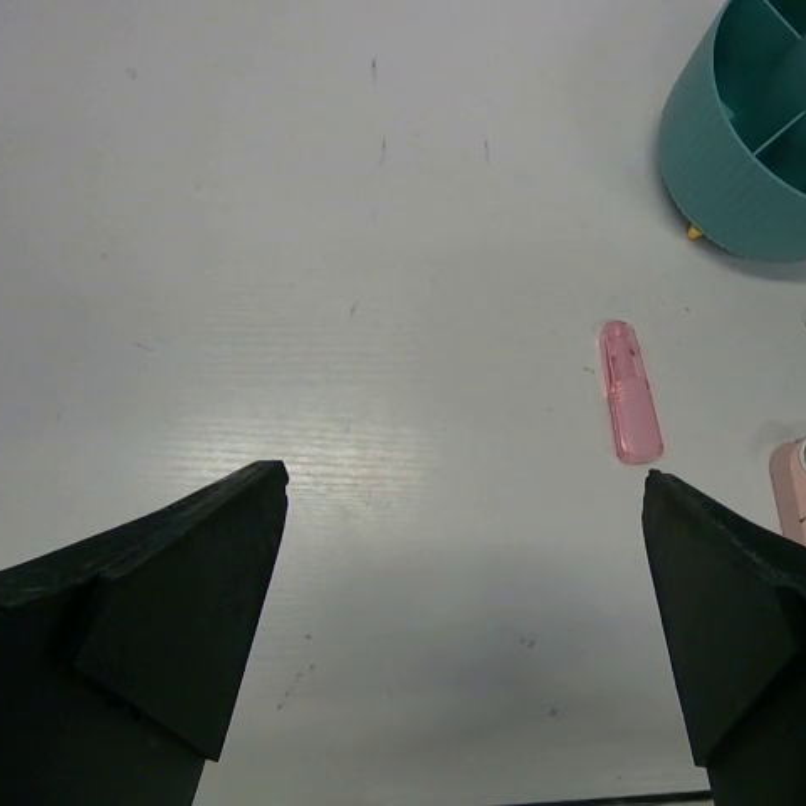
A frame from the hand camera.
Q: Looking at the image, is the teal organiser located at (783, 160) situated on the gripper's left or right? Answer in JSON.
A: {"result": "right"}
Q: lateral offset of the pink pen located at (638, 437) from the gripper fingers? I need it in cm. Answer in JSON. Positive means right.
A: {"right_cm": 9.2}
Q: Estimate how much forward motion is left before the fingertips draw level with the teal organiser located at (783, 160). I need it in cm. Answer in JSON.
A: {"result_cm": 26.4}
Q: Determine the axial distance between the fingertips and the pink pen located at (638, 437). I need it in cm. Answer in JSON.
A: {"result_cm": 14.7}
